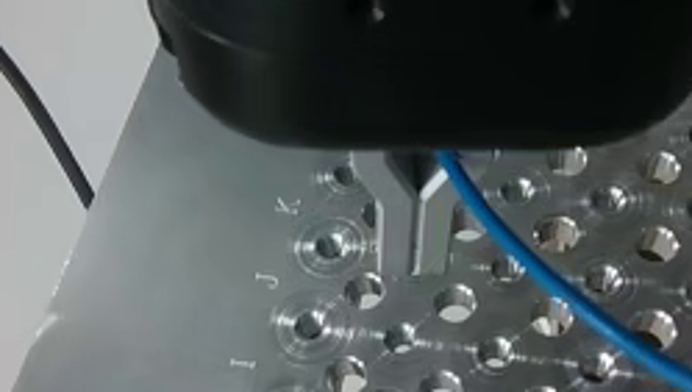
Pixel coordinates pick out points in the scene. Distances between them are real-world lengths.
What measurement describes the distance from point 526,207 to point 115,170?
10.2 cm

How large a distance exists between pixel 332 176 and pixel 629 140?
71 millimetres

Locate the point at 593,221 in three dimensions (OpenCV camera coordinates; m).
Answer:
(0.055, 0.006, 0.189)

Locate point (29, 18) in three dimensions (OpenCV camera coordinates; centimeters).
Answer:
(-10.1, -5.7, 27.2)

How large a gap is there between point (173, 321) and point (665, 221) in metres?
0.112

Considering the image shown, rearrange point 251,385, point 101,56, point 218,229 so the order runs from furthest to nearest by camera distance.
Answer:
point 101,56 → point 218,229 → point 251,385

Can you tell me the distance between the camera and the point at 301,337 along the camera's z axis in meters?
0.184

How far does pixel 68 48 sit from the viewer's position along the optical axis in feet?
0.859

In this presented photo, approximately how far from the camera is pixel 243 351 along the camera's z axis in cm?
18.4

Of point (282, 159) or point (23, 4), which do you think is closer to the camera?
point (282, 159)

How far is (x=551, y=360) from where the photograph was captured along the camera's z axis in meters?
0.174

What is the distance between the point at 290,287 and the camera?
0.191 metres

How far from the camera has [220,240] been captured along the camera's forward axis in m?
0.199

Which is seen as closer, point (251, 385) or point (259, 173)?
point (251, 385)

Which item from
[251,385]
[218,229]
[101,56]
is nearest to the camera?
[251,385]

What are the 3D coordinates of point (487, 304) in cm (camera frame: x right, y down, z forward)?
(3.1, 2.4, 18.2)

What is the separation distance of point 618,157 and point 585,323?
4.3 cm

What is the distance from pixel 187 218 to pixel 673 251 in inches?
4.40

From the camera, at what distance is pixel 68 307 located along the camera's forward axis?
19.5 cm

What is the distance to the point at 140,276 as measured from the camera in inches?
7.76

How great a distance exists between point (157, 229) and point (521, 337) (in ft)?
0.293

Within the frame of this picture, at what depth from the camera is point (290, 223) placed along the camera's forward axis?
199mm

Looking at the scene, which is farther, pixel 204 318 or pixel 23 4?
pixel 23 4
